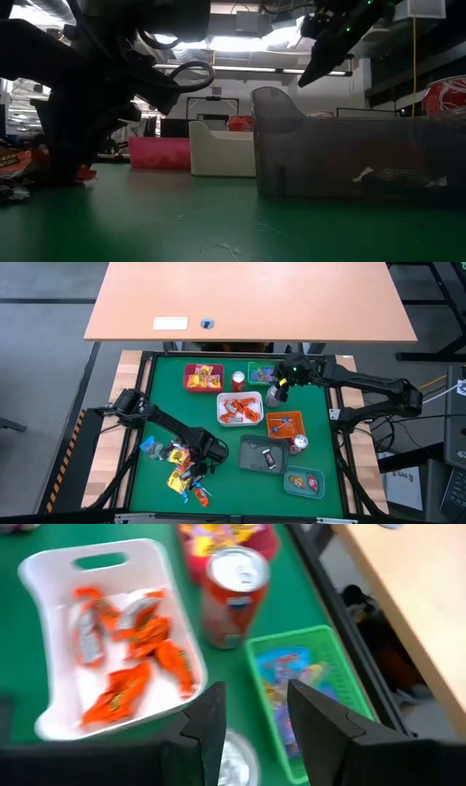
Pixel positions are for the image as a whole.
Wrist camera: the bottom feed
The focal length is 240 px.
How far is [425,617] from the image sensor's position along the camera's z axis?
37.7 centimetres

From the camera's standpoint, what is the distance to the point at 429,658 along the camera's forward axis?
350 millimetres

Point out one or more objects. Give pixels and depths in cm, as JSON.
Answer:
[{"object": "white tray", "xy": [43, 575], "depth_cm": 24.9}, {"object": "green tray", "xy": [342, 670], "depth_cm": 27.8}, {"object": "silver can", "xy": [236, 760], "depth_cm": 15.6}]

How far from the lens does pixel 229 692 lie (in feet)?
0.977

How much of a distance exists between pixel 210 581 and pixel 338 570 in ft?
3.427

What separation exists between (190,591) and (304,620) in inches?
7.03

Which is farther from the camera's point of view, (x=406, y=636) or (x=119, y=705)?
(x=406, y=636)

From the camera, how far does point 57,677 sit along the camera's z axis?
0.224 metres

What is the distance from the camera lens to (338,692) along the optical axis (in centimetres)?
28.5

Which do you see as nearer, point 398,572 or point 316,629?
point 316,629

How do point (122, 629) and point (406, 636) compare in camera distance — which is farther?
point (406, 636)

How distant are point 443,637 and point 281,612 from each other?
0.850ft

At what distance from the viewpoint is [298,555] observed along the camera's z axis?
415 millimetres

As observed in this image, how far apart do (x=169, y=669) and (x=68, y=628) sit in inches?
5.28

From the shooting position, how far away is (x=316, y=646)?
0.306 metres

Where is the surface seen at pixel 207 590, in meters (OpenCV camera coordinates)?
(-0.024, -0.061, 0.226)

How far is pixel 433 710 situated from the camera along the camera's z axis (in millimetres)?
1016

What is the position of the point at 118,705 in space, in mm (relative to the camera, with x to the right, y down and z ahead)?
(-118, 54, 245)
